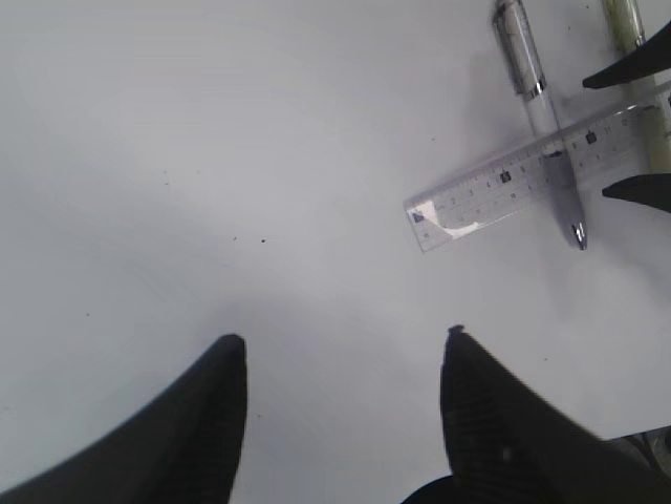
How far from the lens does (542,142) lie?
0.845 feet

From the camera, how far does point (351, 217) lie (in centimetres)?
23.7

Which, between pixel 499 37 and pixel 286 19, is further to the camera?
pixel 499 37

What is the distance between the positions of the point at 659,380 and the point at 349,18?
0.249 meters

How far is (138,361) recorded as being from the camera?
0.217 m

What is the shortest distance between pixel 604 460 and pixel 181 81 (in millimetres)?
201

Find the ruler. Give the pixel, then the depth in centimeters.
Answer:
[524, 184], 25.7 centimeters

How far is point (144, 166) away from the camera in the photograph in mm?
215

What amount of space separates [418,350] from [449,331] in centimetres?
1.8

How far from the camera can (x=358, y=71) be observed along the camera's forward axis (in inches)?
9.25

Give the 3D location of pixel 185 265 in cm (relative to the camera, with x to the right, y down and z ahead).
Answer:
(-6.4, 1.3, 22.0)

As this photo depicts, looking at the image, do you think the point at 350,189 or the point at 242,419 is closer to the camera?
the point at 242,419

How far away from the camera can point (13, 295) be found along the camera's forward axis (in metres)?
0.205

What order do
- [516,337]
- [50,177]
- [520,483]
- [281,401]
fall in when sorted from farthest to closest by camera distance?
[516,337], [281,401], [50,177], [520,483]

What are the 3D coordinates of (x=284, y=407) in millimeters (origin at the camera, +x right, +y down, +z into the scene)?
(-23, 78, 233)

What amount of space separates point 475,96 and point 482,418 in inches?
7.48

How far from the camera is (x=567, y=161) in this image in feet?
0.836

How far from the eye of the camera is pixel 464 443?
10.3cm
